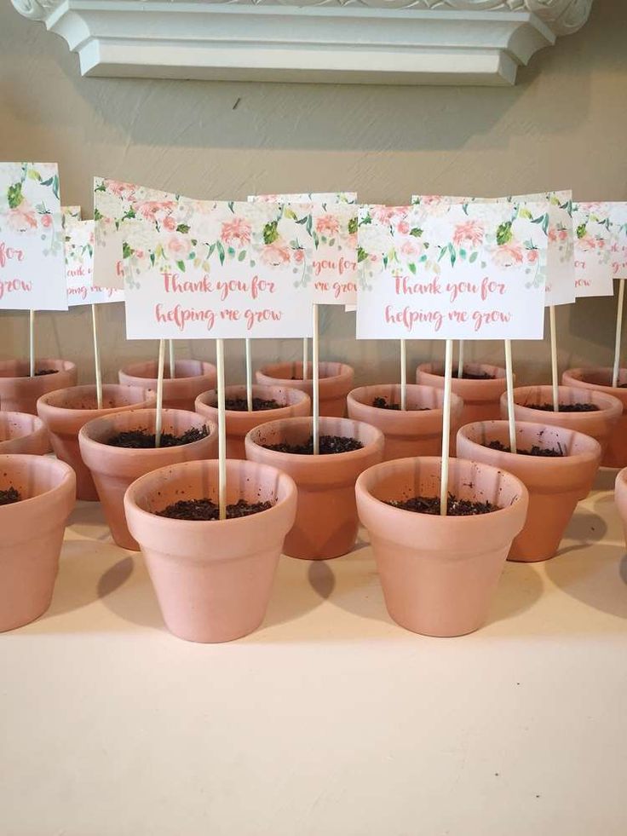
In the real world, how wide is the floral printed card at 221,272 in cm?
8.8 cm
Measure the pot rim at 212,523 for me, longest side. Measure in cm.
8.0 cm
Please check if the terracotta pot at 213,550's width goes beyond 13 cm.
no
How far does the pot rim at 212,523 lie from the point of view of this shot in cm?
42.7 cm
